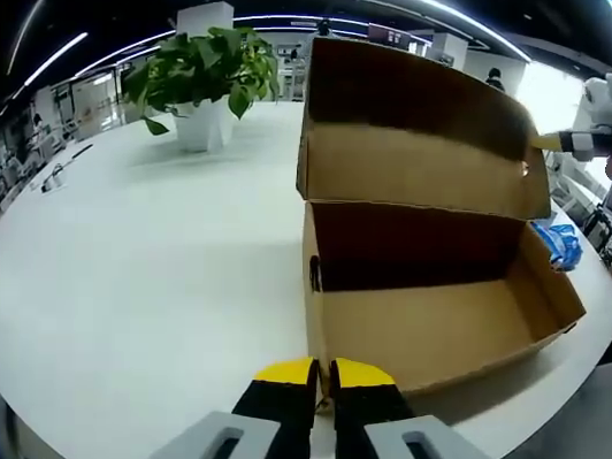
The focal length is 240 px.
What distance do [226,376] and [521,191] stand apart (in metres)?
0.42

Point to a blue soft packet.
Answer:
[557, 243]

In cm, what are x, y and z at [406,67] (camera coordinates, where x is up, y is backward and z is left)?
(16.6, -18.8, -9.6)

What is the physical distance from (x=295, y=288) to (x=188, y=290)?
0.387 ft

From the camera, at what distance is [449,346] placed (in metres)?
0.18

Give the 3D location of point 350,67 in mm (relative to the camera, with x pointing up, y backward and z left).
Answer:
(156, -191, -38)

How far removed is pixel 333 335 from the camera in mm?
195

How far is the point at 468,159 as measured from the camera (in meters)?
0.23

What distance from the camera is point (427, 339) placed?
0.620 feet

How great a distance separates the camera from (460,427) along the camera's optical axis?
12.6cm

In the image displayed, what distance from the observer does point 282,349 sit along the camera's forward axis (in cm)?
19.5

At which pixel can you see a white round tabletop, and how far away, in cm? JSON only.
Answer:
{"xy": [142, 258], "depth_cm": 26.4}

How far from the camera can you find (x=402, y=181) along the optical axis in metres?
0.23

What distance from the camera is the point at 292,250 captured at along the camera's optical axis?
28.9 centimetres

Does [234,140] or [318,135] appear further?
[234,140]

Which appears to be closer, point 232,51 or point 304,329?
point 304,329

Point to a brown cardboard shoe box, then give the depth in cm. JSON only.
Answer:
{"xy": [430, 316], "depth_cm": 20.7}

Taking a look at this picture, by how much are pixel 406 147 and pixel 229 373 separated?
27.1 cm

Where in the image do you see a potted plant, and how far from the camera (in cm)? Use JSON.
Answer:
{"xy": [206, 78], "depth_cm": 37.0}

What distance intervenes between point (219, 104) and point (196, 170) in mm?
153

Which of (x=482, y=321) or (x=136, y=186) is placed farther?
(x=136, y=186)
